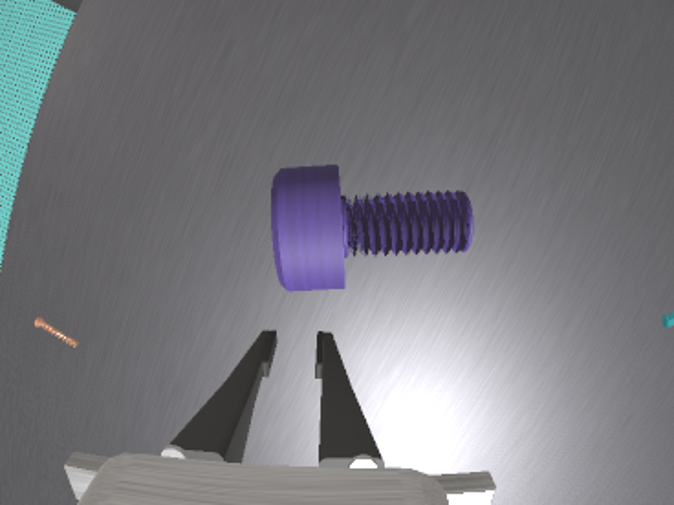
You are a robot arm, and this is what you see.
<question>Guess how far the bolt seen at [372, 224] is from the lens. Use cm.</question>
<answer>~12.6 cm</answer>
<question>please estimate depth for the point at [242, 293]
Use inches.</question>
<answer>~6.2 in</answer>
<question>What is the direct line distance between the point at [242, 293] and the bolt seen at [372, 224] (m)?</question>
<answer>~0.060 m</answer>
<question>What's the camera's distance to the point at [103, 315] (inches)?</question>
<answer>~6.3 in</answer>
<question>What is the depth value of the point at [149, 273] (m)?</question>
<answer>~0.156 m</answer>
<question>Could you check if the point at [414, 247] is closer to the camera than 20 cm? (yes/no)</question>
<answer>Yes</answer>
